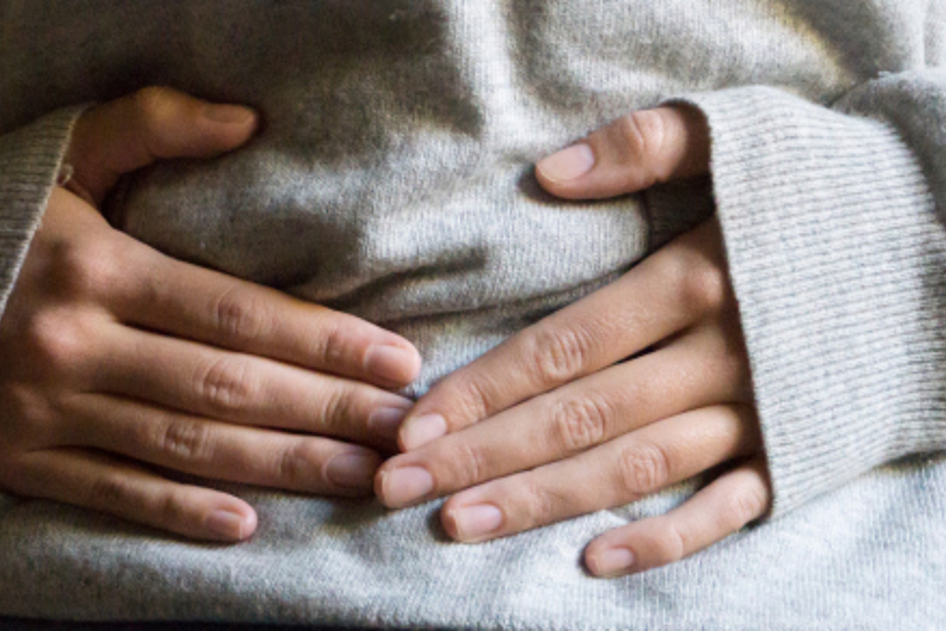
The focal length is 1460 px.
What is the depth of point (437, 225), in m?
0.38
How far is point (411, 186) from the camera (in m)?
0.38
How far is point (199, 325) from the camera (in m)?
0.40
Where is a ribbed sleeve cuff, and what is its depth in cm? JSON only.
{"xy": [832, 286], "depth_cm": 37.5}
